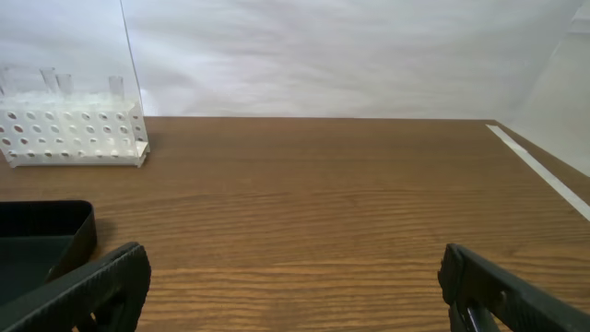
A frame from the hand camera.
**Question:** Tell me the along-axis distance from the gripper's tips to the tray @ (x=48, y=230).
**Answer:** 17.1 cm

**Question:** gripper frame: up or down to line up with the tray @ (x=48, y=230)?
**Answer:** down

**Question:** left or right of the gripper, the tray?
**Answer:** left

